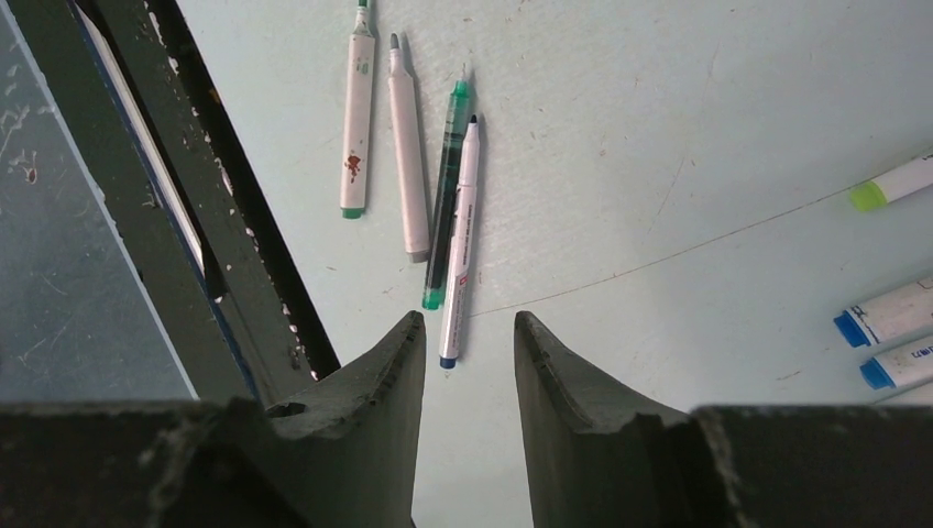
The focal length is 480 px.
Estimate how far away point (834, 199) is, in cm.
18.1
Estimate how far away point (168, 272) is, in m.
0.332
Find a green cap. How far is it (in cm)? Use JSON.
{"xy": [866, 197], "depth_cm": 17.1}
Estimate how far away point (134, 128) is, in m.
0.315
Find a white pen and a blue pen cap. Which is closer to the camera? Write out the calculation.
White pen: at (464, 217), depth ≈ 23.2 cm
Blue pen cap: at (846, 325), depth ≈ 18.1 cm
Comparison: 18.1 < 23.2
Closer to the camera: blue pen cap
